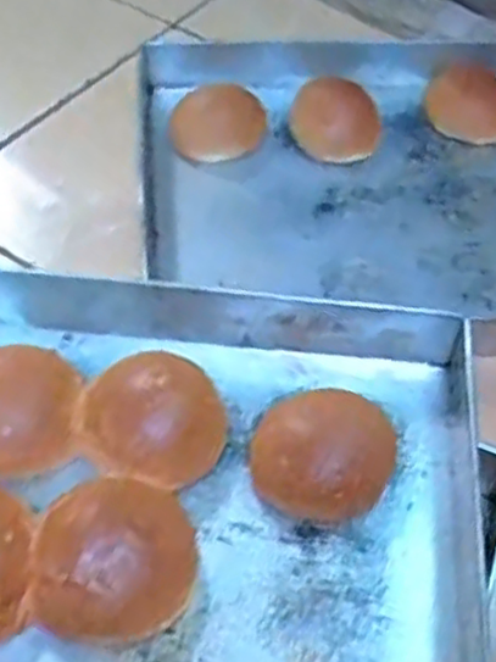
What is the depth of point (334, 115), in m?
0.89
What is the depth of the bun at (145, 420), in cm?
59.0
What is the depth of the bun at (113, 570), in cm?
53.0
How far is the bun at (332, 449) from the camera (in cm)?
57.9
